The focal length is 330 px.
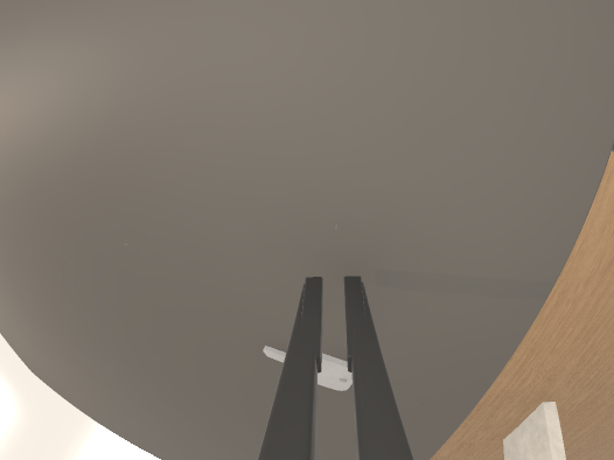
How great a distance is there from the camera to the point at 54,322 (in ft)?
0.92

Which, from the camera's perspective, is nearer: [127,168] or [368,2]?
[368,2]

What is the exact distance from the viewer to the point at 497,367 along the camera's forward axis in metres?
0.13

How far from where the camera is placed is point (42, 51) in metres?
0.10

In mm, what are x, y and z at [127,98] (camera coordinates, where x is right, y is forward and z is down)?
(-67, 104, -46)

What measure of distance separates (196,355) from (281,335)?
7.5 centimetres

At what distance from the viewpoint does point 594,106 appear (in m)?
0.06

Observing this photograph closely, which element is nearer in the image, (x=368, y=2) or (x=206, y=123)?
(x=368, y=2)

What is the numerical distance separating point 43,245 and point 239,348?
164mm

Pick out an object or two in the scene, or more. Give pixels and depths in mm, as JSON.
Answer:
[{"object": "key", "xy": [329, 374], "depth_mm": 153}]

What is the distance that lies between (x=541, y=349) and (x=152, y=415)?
4.601ft

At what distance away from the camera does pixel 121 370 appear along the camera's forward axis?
0.27m

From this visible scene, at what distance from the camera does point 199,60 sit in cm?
8.9

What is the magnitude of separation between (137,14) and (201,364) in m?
0.19

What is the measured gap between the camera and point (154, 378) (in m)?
0.24

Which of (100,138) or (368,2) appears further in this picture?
(100,138)

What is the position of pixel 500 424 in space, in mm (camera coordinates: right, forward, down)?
(1071, 1488, 1171)

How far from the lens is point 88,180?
0.443 feet
